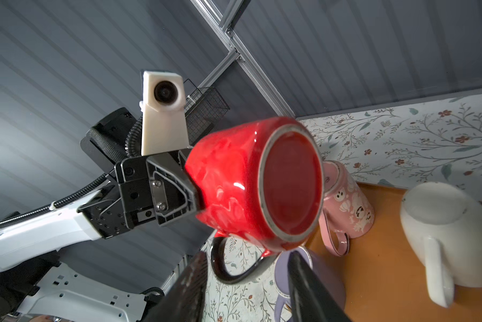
**Question:** Which vertical line of a 3x3 composition grid lies closer to the purple mug located at (332, 283): right or left? Format: JSON
**Answer:** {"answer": "right"}

**Question:** Of the statements the purple mug located at (332, 283) is nearer or the white mug located at (450, 228) is nearer, regarding closeness to the lens, which one holds? Format: JSON
**Answer:** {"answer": "the white mug is nearer"}

**Question:** The gripper is over the purple mug located at (332, 283) and must go to the white mug located at (450, 228). Which way across the image should it move, right or left? Format: JSON
**Answer:** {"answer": "right"}

**Question:** If the camera were focused on the purple mug located at (332, 283), would switching to the white mug located at (450, 228) mean focusing nearer? Format: JSON
**Answer:** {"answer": "yes"}

**Question:** If the gripper must move toward the white mug located at (450, 228), should it shift right or left in the camera image? Format: JSON
**Answer:** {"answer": "right"}

